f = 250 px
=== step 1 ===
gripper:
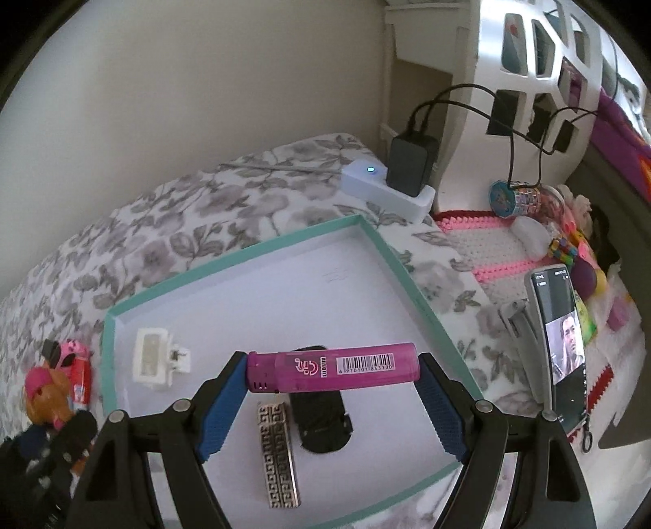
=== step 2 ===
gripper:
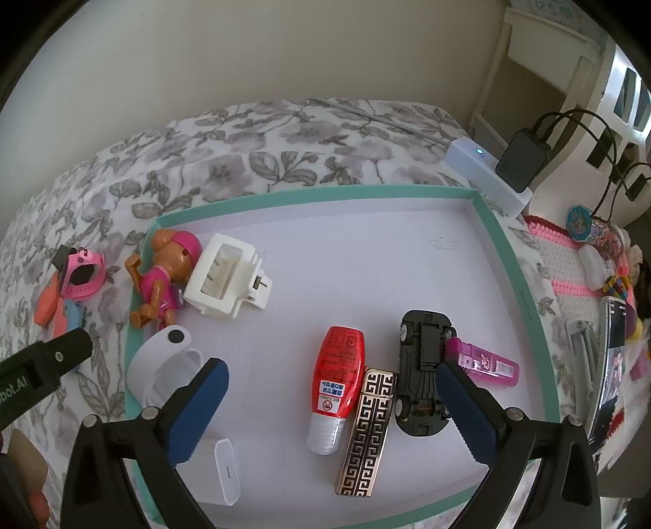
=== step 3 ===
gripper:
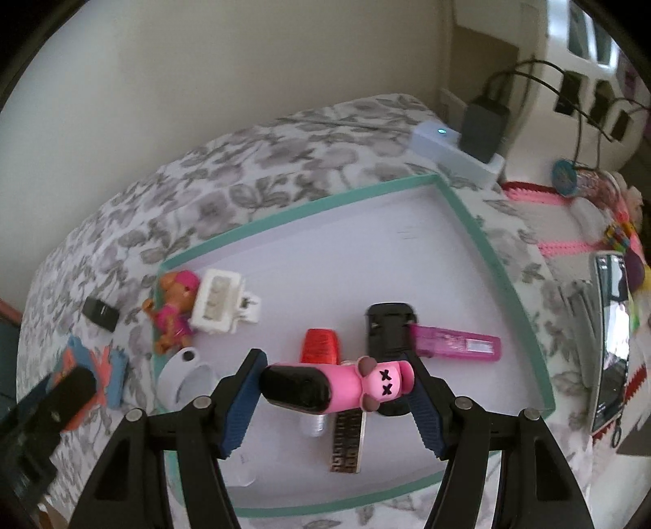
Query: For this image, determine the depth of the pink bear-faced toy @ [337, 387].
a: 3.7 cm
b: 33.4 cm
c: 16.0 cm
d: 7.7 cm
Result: d: 7.7 cm
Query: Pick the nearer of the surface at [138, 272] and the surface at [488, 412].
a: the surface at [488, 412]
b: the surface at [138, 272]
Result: a: the surface at [488, 412]
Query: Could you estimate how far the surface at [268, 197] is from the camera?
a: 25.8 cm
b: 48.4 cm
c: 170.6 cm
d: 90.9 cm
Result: a: 25.8 cm
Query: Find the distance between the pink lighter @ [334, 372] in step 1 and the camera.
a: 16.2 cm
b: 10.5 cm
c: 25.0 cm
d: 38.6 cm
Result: b: 10.5 cm
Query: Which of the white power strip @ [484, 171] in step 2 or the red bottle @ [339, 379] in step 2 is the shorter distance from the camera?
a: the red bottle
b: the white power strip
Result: a: the red bottle
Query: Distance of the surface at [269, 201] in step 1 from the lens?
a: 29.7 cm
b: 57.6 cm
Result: a: 29.7 cm
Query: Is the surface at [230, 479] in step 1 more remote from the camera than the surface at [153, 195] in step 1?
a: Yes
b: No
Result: b: No
